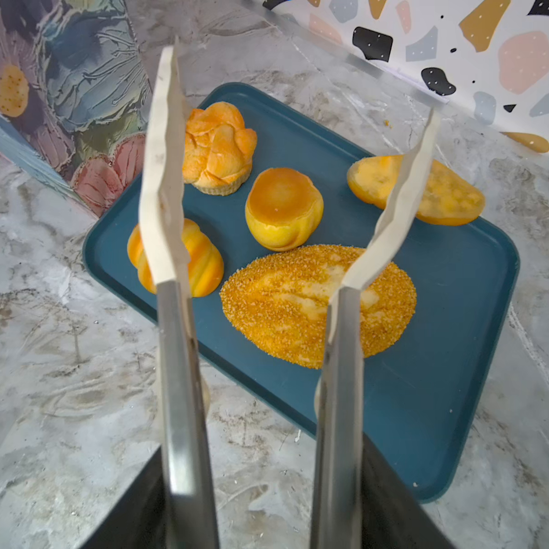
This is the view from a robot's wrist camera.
- Am I to the right of the dark blue tray seen at (452, 309), meaning I should slide left?
- no
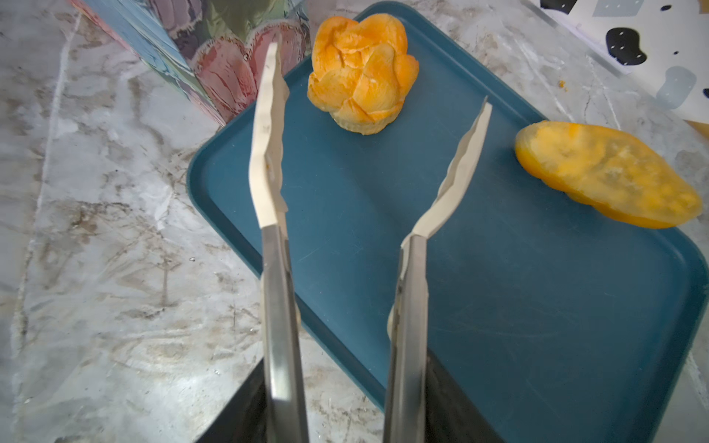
- Am I to the right of the long ridged roll, meaning I should slide left?
- no
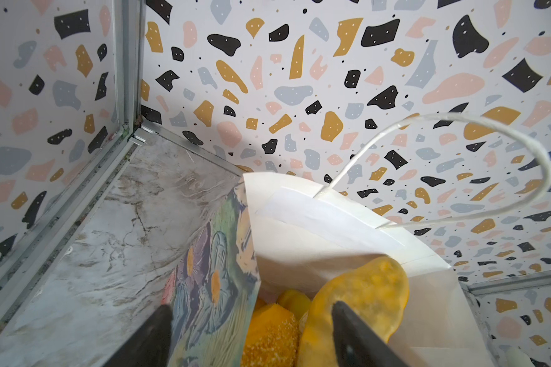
- Am I to the right of the bag seen at (311, 227), meaning I should slide left?
- no
